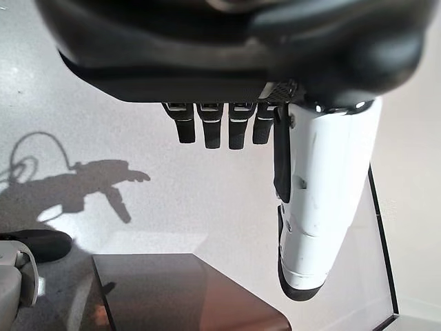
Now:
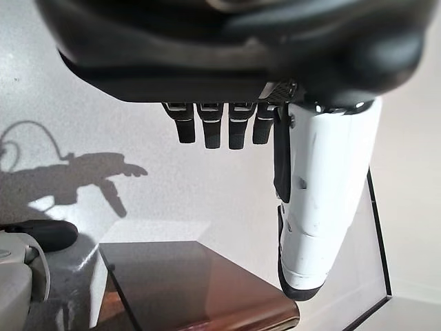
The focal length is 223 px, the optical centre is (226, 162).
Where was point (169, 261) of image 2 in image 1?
[161, 274]
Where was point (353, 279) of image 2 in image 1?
[358, 296]
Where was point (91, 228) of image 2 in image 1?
[86, 239]
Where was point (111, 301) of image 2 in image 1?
[102, 314]
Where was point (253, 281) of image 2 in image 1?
[245, 296]
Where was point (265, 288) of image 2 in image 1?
[260, 305]
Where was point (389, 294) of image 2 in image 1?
[396, 312]
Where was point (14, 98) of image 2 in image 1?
[16, 110]
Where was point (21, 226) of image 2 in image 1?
[15, 236]
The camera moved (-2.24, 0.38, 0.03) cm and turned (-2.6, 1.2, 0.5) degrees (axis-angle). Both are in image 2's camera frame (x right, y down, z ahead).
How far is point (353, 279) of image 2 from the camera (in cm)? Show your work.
Same point in image 1: (358, 296)
Lens distortion: small
Corrected for the turn = (358, 296) rotated by (2.6, -1.2, -0.5) degrees = (350, 280)
Shift in x = 350 - 353 = -3 px, too small to triangulate
Depth: about 124.4 cm
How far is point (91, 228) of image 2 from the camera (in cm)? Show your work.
Same point in image 1: (86, 239)
Lens distortion: small
Corrected for the turn = (86, 239) rotated by (2.6, -1.2, -0.5) degrees = (82, 230)
Shift in x = 82 - 91 = -9 px, too small to triangulate
Depth: about 53.8 cm
